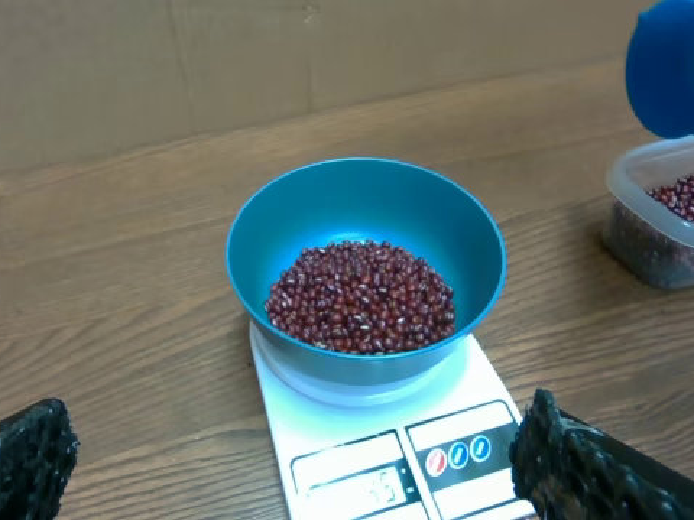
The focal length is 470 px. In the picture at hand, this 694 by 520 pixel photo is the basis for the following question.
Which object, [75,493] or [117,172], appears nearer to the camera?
[75,493]

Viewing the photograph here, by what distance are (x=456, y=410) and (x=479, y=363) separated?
0.131 feet

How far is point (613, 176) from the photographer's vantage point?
39.5cm

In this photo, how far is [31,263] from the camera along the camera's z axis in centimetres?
41.1

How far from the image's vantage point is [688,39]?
0.303 m

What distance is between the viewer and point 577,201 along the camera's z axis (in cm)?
48.2

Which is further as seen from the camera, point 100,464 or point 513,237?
point 513,237

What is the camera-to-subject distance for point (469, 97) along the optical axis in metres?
0.629

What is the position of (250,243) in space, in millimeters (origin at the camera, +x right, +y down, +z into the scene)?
(-66, -11, 315)

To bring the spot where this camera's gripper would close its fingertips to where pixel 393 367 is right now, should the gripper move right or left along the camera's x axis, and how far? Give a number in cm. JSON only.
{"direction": "right", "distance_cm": 3.4}

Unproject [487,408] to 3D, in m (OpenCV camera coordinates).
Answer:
(0.088, 0.094, 0.305)

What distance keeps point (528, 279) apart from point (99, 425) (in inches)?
13.89

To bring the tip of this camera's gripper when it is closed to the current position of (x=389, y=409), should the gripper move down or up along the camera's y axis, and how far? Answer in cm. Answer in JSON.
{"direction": "down", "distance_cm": 6.0}

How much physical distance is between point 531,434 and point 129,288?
37.1cm

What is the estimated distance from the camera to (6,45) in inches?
17.10

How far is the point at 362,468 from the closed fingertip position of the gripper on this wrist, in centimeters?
20.4

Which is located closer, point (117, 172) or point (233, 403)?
point (233, 403)

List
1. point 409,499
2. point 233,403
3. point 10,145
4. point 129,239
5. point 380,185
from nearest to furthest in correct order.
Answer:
point 409,499 → point 233,403 → point 380,185 → point 129,239 → point 10,145

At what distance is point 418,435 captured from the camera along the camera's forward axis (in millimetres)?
291

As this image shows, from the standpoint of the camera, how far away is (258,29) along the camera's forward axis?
51.5cm

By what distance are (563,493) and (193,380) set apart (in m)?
0.294

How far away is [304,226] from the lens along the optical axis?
35.9 cm

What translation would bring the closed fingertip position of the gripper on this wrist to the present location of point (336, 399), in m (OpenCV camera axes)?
(0.003, 0.052, 0.196)

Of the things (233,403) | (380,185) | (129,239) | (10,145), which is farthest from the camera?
(10,145)

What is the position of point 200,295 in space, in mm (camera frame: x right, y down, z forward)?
(-125, 30, 390)

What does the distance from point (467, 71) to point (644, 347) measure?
43.0 cm

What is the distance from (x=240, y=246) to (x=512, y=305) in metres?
0.225
